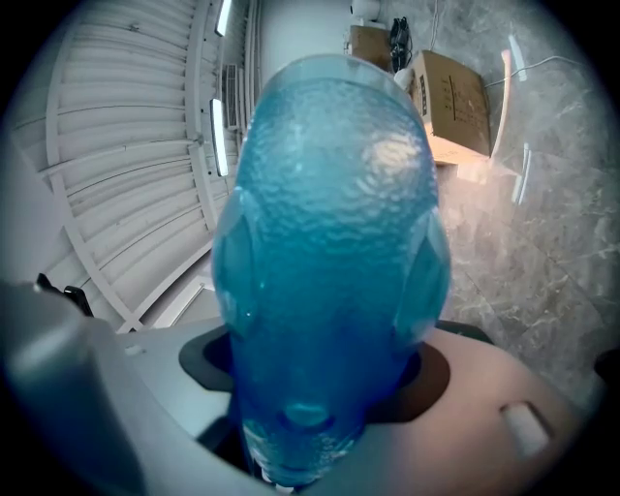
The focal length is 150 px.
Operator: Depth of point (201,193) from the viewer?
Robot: The depth at point (201,193) is 176 cm.
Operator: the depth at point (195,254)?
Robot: By my estimate, point (195,254) is 163 cm from the camera.
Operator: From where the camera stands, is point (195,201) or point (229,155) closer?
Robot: Between point (229,155) and point (195,201), the nearer to the camera turns out to be point (195,201).
